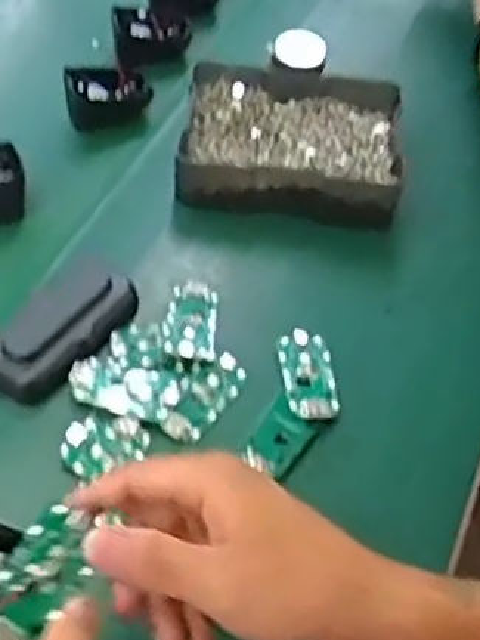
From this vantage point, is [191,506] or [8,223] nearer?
[191,506]

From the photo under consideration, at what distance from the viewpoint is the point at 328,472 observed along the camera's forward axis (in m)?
0.648

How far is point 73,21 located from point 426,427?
0.440 metres

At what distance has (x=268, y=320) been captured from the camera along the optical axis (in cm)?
60.8

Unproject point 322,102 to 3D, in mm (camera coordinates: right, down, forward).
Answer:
(64, -168, 675)

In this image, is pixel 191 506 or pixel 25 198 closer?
pixel 191 506

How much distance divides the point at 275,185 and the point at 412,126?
12.6 centimetres

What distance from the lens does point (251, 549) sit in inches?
14.29

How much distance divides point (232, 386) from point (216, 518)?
0.178 meters

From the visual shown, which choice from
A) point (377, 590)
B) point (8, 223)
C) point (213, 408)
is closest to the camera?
point (377, 590)

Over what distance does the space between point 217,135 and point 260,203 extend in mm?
74

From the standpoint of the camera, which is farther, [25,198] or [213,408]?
[25,198]

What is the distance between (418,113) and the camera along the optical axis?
0.669m

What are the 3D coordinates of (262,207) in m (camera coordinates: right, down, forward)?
(0.016, -0.080, 0.627)

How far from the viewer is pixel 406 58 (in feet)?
2.381

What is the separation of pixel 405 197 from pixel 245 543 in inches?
13.25

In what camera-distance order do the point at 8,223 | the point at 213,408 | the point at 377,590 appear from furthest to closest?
the point at 8,223, the point at 213,408, the point at 377,590

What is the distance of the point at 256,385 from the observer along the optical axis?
0.554m

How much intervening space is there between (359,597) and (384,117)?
421 millimetres

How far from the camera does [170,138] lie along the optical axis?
1.995 feet

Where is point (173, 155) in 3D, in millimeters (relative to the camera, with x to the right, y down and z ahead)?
(-46, -113, 598)

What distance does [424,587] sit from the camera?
37.8cm

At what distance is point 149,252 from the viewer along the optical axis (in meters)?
0.601
